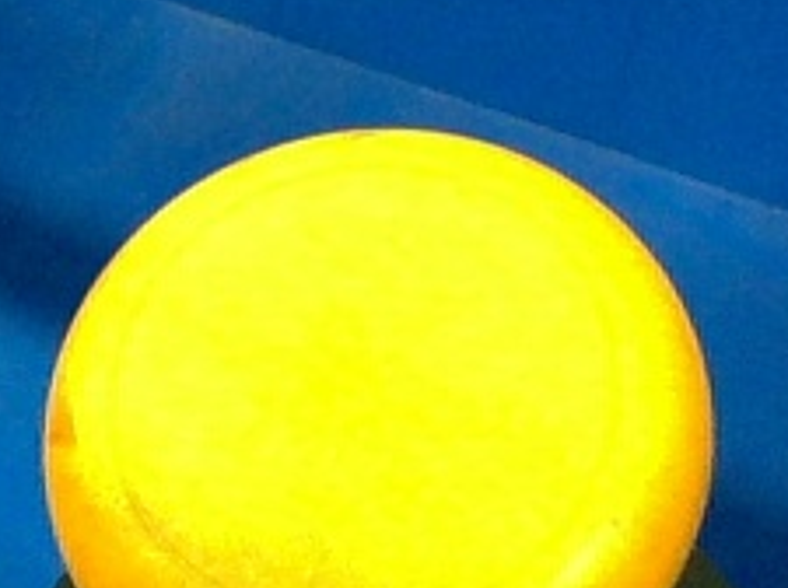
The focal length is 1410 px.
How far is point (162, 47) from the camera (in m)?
0.545
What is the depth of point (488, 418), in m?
0.071
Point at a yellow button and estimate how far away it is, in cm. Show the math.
Position in the image: (383, 421)
Edge pixels: (47, 444), (709, 444)
Apparent span = 709 - 47 = 662 px
Physical span ≈ 3.5 cm
Distance = focal length · physical span / apparent span = 1410 · 3.5 / 662 = 7.5 cm
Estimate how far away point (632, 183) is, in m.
0.484
